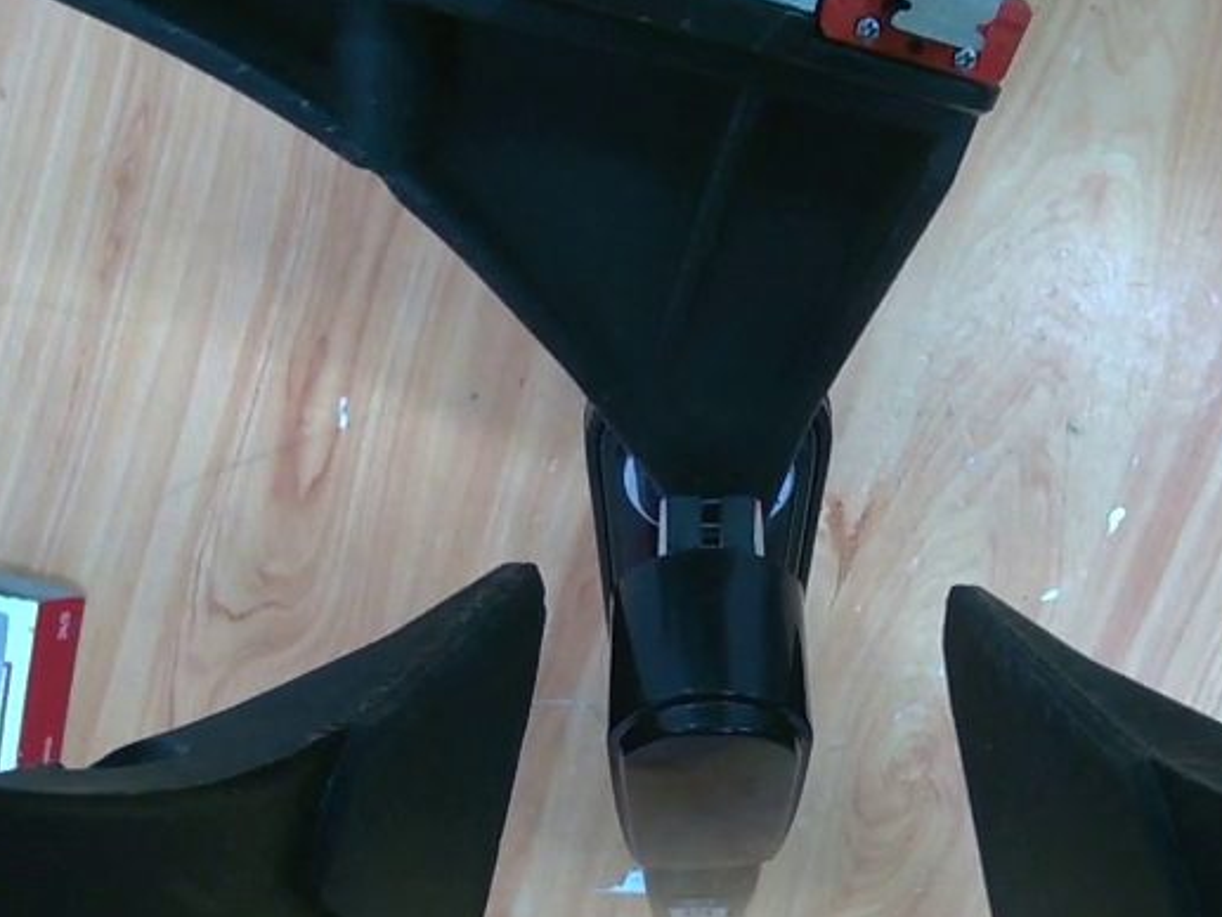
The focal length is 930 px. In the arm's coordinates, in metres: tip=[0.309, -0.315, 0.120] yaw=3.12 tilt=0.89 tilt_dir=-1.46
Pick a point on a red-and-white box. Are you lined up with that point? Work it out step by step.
Red-and-white box: pixel (27, 620)
Spot straight below the gripper: (738, 595)
Error right in the image ≈ -0.228 m
Error up in the image ≈ -0.025 m
Image right, in the arm's axes = (cos(yaw), sin(yaw)) = (cos(3.12), sin(3.12)) = (-1.000, 0.022)
Image up, in the arm's axes = (-sin(yaw), cos(yaw)) = (-0.022, -1.000)
Move = error right × image right + error up × image up = -0.228 × (-1.000, 0.022) + (-0.025) × (-0.022, -1.000) = (0.229, 0.020) m
Goal = tip + move = (0.309, -0.315) + (0.229, 0.020) = (0.538, -0.295) m
Distance to move = √(0.229² + 0.020²) = 0.230 m
Lined up (within 0.02 m)? 0.230 ≥ 0.02, so no
